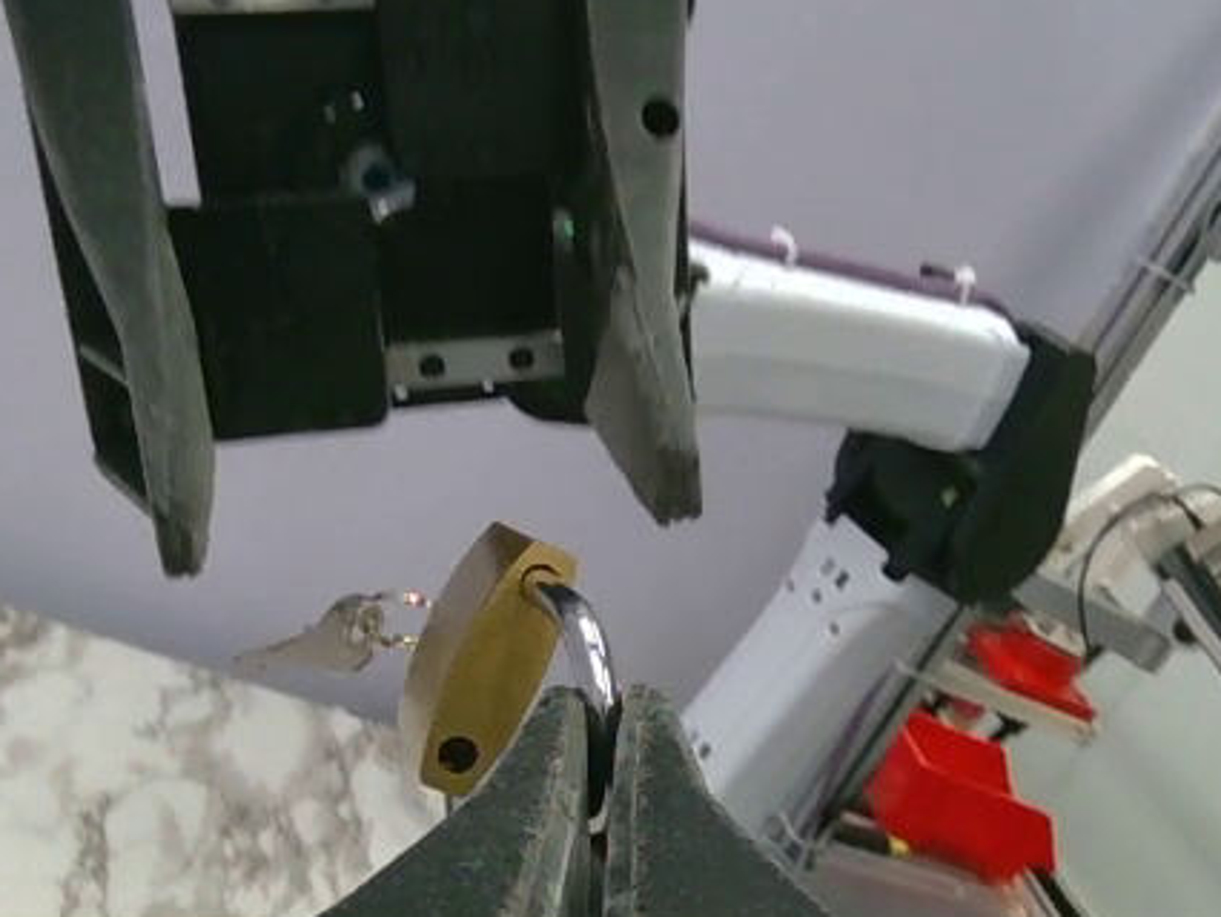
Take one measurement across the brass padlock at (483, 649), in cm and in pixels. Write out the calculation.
Physical span ≈ 3.8 cm
Opposite edges: (429, 786), (529, 536)
Span in the image = √((529 − 429)² + (786 − 536)²) = 269 px
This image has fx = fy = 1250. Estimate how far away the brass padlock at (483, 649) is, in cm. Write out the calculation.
Depth = focal length × physical span ÷ span in the image = 1250 × 3.8 ÷ 269 = 17.7 cm
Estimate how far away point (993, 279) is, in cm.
84.6
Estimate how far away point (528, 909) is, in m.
0.082
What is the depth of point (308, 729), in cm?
82.5
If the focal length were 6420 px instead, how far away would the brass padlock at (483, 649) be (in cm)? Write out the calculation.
Depth = focal length × physical span ÷ span in the image = 6420 × 3.8 ÷ 269 = 90.7 cm
